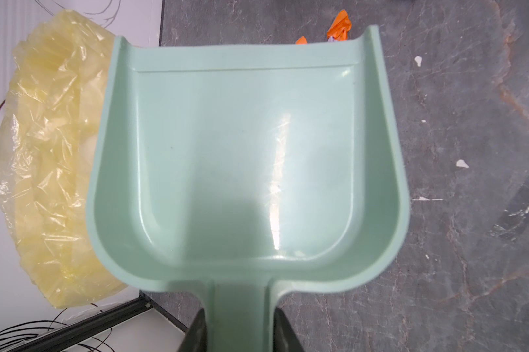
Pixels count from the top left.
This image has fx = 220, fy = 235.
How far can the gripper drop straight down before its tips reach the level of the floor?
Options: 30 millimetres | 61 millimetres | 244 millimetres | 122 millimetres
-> 244 millimetres
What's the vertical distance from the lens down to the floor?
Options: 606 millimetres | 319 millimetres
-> 319 millimetres
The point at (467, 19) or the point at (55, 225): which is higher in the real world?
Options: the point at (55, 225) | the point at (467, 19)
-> the point at (55, 225)
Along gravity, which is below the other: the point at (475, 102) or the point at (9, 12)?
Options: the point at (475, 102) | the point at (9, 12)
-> the point at (475, 102)
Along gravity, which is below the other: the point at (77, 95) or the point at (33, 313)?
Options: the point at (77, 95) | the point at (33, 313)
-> the point at (33, 313)
